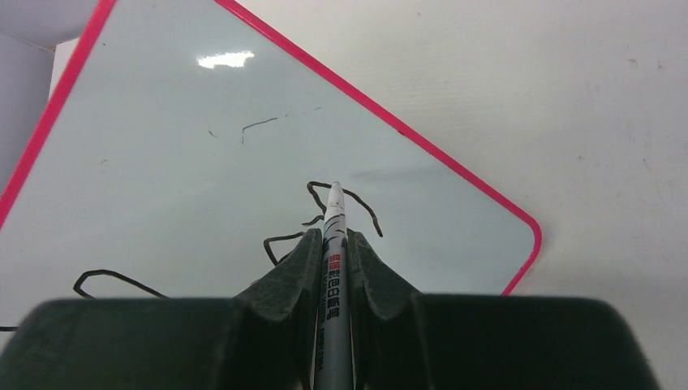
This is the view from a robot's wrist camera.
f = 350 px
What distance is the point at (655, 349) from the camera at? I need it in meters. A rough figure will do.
~0.24 meters
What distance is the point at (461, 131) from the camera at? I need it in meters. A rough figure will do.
~0.31 meters
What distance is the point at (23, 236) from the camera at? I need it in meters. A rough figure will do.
~0.18 meters
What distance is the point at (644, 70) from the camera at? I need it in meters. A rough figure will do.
~0.26 meters
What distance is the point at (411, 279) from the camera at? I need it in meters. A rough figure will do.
~0.24 meters
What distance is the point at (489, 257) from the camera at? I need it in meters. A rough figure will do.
~0.25 meters
